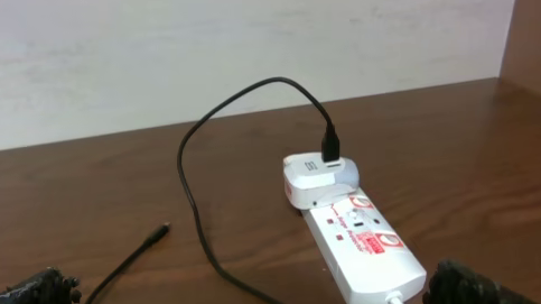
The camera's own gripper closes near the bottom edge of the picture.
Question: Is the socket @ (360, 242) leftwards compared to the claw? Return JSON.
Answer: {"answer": false}

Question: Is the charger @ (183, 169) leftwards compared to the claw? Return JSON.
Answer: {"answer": true}

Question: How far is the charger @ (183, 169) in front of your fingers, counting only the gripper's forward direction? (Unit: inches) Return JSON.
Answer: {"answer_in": 14.8}

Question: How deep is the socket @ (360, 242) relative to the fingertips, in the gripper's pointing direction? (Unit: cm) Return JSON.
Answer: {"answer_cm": 18.3}

